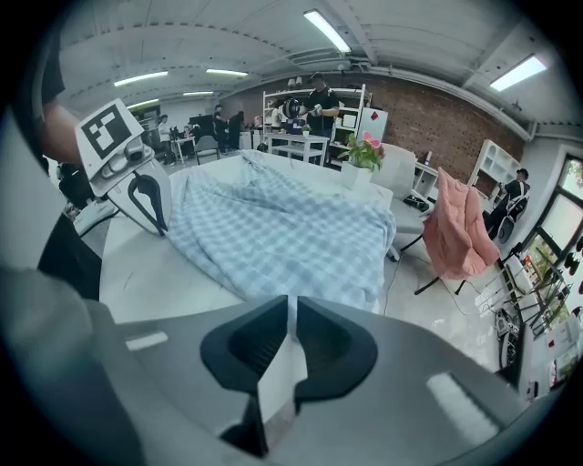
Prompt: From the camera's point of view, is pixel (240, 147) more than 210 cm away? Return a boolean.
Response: true

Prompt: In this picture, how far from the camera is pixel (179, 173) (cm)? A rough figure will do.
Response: approximately 43 cm

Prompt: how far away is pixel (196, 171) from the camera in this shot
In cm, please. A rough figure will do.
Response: approximately 43 cm

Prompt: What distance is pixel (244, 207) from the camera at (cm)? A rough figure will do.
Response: approximately 24 cm

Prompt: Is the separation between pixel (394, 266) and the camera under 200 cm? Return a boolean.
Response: true

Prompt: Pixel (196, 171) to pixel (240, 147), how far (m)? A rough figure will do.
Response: approximately 5.33 m

